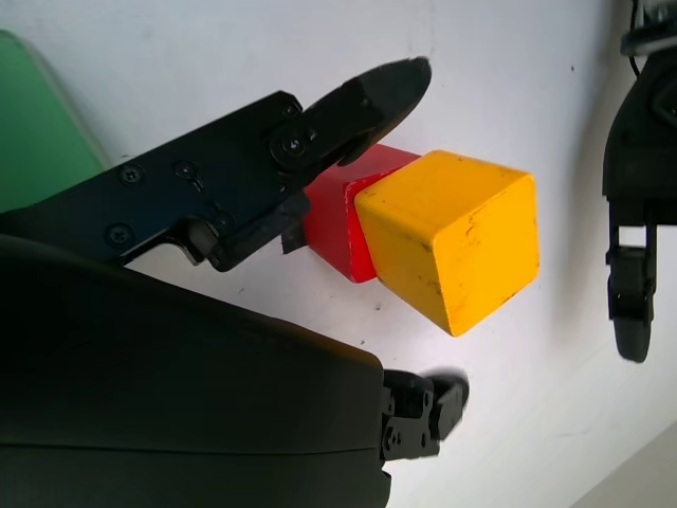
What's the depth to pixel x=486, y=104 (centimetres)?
Depth: 24.2 centimetres.
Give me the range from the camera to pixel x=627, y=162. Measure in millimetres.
Looks like 249 millimetres.
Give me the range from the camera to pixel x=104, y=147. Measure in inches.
It's about 6.2 inches away.
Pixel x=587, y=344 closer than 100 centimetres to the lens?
Yes
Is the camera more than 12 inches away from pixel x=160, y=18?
No
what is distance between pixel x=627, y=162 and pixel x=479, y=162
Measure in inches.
Around 6.2 inches.
